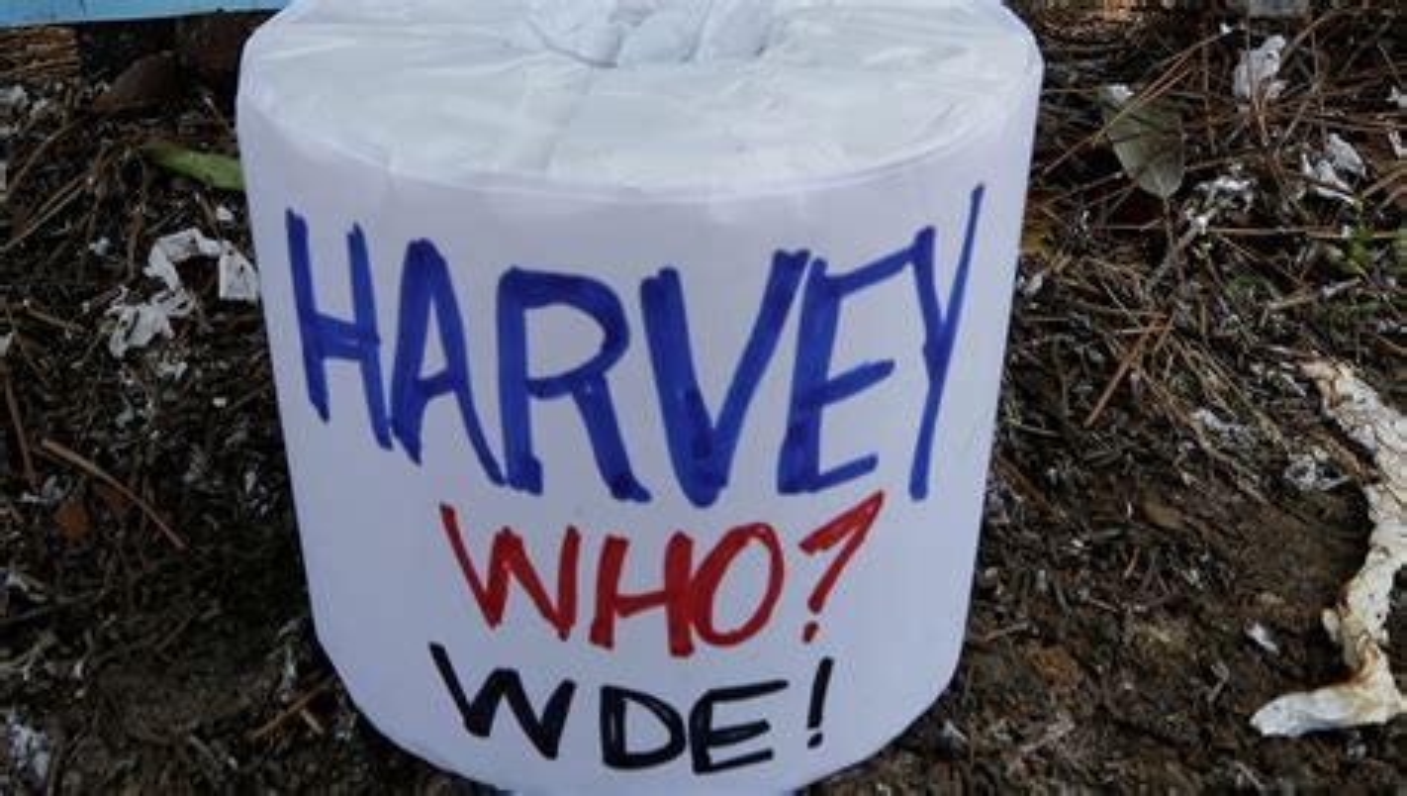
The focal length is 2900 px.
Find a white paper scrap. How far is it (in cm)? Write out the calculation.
Position in the image: (146, 319)
Opposite edges: (108, 340), (191, 295)
Apparent size = sqrt((191 - 108)**2 + (340 - 295)**2) = 94 px
True size ~ 1.6 cm
Depth = focal length * true size / apparent size = 2900 * 1.6 / 94 = 49.4 cm
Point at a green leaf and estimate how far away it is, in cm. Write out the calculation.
Position in the image: (1147, 144)
Opposite edges: (1108, 87), (1176, 191)
Apparent size = sqrt((1176 - 1108)**2 + (191 - 87)**2) = 124 px
True size ~ 2.4 cm
Depth = focal length * true size / apparent size = 2900 * 2.4 / 124 = 56.1 cm
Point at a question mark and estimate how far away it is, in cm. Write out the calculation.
Position in the image: (847, 545)
Opposite edges: (802, 640), (880, 491)
Apparent size = sqrt((880 - 802)**2 + (640 - 491)**2) = 168 px
True size ~ 2.3 cm
Depth = focal length * true size / apparent size = 2900 * 2.3 / 168 = 39.7 cm
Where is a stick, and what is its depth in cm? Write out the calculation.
Position in the image: (114, 485)
Opposite edges: (43, 441), (185, 542)
Apparent size = sqrt((185 - 43)**2 + (542 - 441)**2) = 174 px
True size ~ 2.9 cm
Depth = focal length * true size / apparent size = 2900 * 2.9 / 174 = 48.3 cm
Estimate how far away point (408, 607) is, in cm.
40.6
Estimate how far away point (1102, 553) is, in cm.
47.1
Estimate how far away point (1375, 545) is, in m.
0.473
